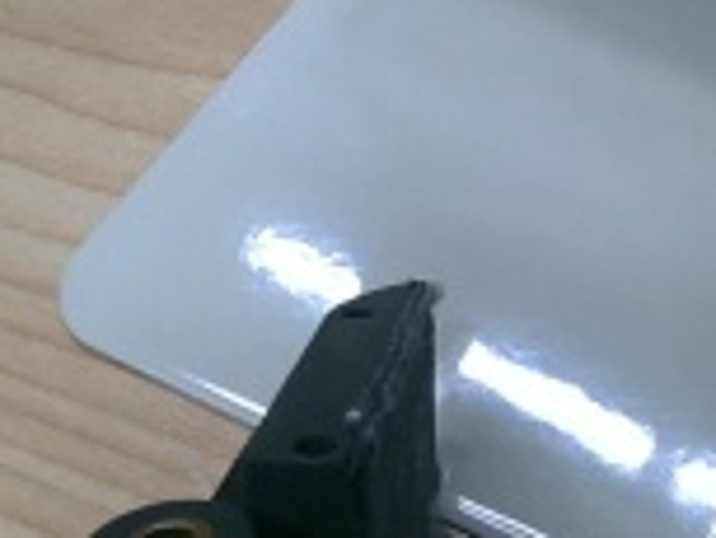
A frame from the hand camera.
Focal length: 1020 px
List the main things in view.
A black gripper finger, a shiny pale grey sheet or board, and a light wooden surface.
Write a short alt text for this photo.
A black gripper finger reaches over a glossy, pale grey sheet with a rounded corner on a wooden surface.
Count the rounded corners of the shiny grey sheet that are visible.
One rounded corner of the sheet is visible.
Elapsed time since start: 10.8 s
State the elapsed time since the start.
10.8 s
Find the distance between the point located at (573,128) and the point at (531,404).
41 mm
